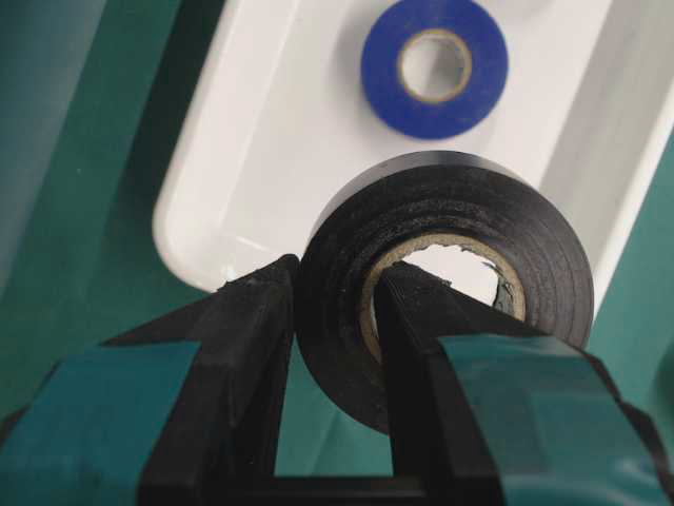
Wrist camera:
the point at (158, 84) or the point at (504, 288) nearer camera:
the point at (504, 288)
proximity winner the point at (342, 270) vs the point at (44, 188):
the point at (342, 270)
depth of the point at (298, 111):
14 inches
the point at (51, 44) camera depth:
15 inches
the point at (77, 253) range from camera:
15 inches
